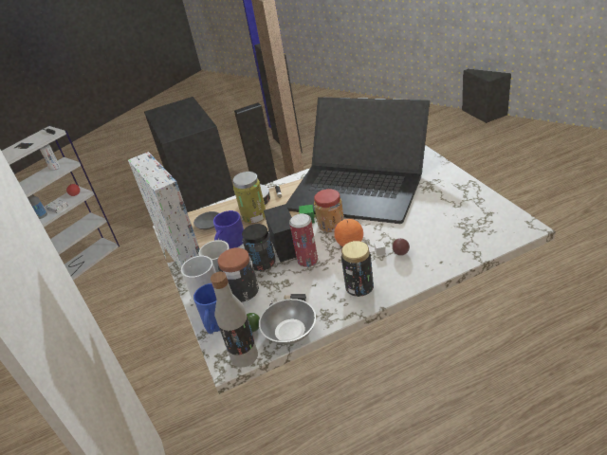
Prompt: Between the laptop near [366, 156] and the mug near [229, 231], which is nearer the lens?
1) the mug
2) the laptop
Response: 1

Prompt: depth from camera for the ball near [400, 246]
1) 8 feet
2) 4 feet
Response: 2

Prompt: Estimate depth: the jar near [248, 197].
1) 3 feet
2) 2 feet
3) 5 feet
Response: 3

Prompt: Find the depth of the spot at [208, 334]. A rough figure will do.
Response: 4 feet.

Prompt: nearer the camera? the spot at [203, 217] or the spot at [344, 292]
1) the spot at [344, 292]
2) the spot at [203, 217]
Response: 1

Prompt: Is the spot at [194, 219] located more distant from the camera compared to the spot at [347, 315]?
1) No
2) Yes
Response: 2

